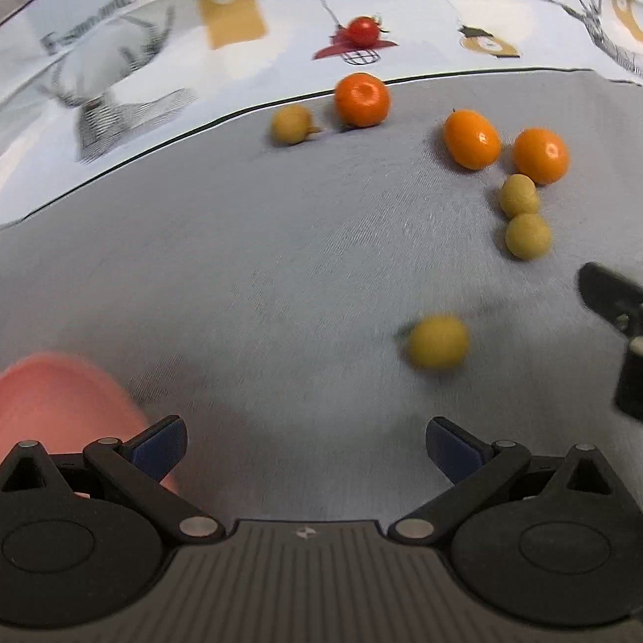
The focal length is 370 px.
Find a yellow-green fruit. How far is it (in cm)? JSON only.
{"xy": [437, 341], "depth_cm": 15.9}
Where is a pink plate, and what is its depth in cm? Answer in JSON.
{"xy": [42, 410], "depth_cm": 17.9}
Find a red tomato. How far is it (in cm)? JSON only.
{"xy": [363, 29], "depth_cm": 25.0}
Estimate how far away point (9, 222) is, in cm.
26.0
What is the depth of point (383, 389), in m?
0.171
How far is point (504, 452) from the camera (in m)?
0.088
